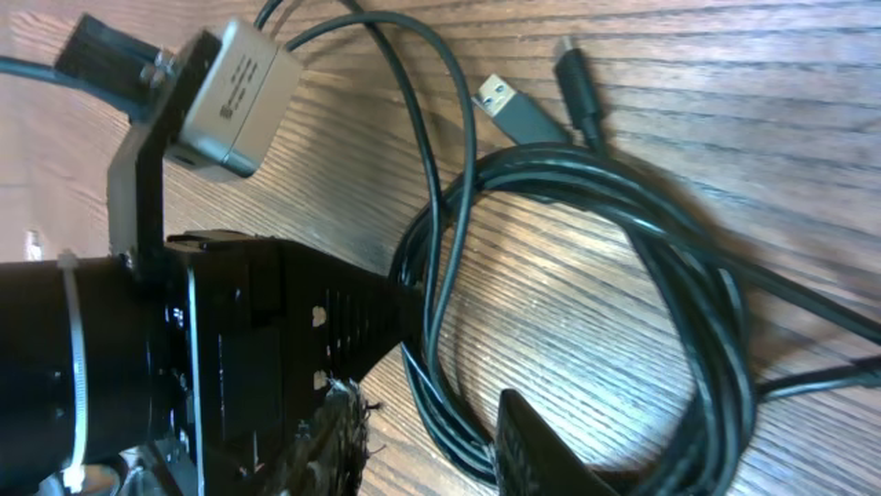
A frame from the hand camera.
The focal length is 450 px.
Prompt: Can I get the width of the connector at (521, 119) in inches?
Response: That'd be about 0.6 inches.

Prompt: Quick one: depth of the connector at (521, 119) in inches?
Response: I'd estimate 6.1 inches.

